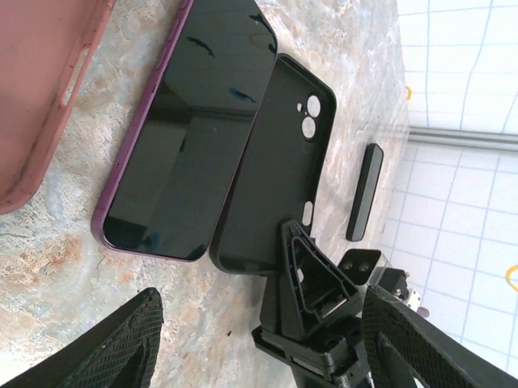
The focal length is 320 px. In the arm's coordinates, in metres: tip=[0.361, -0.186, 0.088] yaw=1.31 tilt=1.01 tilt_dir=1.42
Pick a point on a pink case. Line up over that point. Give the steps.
Pink case: at (40, 98)
Spot straight below the gripper: (112, 240)
Error right in the image ≈ -0.012 m
Error up in the image ≈ 0.058 m
Image right, in the arm's axes = (cos(yaw), sin(yaw)) = (cos(1.31), sin(1.31)) = (0.258, 0.966)
Image up, in the arm's axes = (-sin(yaw), cos(yaw)) = (-0.966, 0.258)
Move = error right × image right + error up × image up = -0.012 × (0.258, 0.966) + 0.058 × (-0.966, 0.258) = (-0.059, 0.003) m
Target = tip + move = (0.361, -0.186) + (-0.059, 0.003) = (0.302, -0.183) m
Distance to move = √((-0.059)² + 0.003²) = 0.059 m
Lined up already (within 0.02 m)? 0.059 ≥ 0.02, so no
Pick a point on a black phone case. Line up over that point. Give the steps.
Black phone case: at (271, 170)
Spot straight below the gripper: (112, 240)
Error right in the image ≈ 0.123 m
Error up in the image ≈ -0.002 m
Image right, in the arm's axes = (cos(yaw), sin(yaw)) = (cos(1.31), sin(1.31)) = (0.258, 0.966)
Image up, in the arm's axes = (-sin(yaw), cos(yaw)) = (-0.966, 0.258)
Move = error right × image right + error up × image up = 0.123 × (0.258, 0.966) + (-0.002) × (-0.966, 0.258) = (0.034, 0.118) m
Target = tip + move = (0.361, -0.186) + (0.034, 0.118) = (0.395, -0.068) m
Distance to move = √(0.034² + 0.118²) = 0.123 m
Lined up already (within 0.02 m)? 0.123 ≥ 0.02, so no
